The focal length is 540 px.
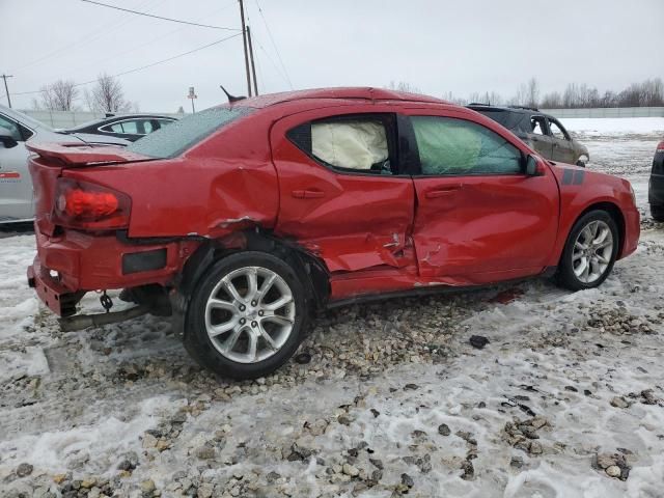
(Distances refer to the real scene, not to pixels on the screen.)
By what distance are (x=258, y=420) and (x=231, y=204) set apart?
1150mm

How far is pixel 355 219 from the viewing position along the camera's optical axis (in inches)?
131

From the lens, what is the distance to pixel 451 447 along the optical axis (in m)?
2.50

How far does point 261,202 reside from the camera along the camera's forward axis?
3043mm

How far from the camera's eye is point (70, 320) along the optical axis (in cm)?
295

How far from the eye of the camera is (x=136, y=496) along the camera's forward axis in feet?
7.16

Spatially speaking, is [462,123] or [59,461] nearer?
[59,461]

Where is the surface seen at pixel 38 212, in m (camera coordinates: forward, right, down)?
(2.99, -1.63, -0.20)

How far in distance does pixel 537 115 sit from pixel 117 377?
10.1m

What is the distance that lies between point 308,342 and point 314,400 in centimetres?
74

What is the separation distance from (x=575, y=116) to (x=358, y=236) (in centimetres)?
6815

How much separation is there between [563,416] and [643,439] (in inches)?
14.0

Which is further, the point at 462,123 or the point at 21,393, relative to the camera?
the point at 462,123

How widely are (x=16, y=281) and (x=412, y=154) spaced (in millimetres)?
3649

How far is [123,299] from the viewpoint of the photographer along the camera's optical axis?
11.9 feet

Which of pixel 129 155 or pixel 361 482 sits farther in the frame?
pixel 129 155

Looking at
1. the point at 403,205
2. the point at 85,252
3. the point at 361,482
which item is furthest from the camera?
the point at 403,205

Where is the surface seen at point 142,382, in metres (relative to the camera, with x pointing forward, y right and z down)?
(3.11, -1.09, 0.77)

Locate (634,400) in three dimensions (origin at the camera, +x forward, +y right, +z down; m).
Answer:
(2.87, 1.62, 0.81)

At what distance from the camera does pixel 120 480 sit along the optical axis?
2273 millimetres

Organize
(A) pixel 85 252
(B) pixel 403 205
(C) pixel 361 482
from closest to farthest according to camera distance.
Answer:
(C) pixel 361 482 < (A) pixel 85 252 < (B) pixel 403 205

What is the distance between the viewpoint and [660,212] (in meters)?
7.00

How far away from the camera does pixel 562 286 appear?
4.55 m
